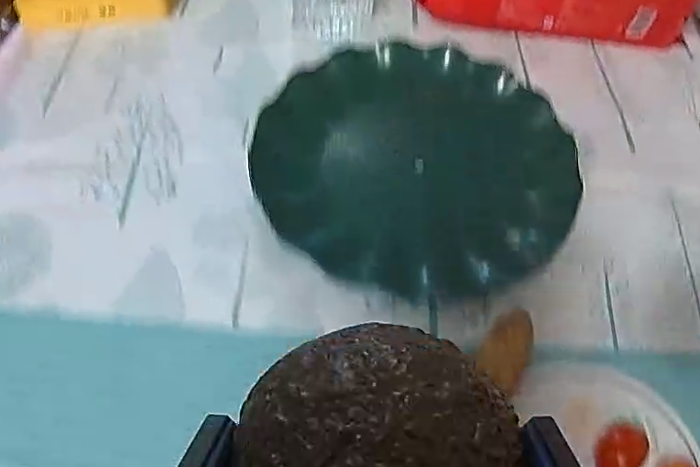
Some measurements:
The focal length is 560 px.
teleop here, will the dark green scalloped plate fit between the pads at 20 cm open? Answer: No.
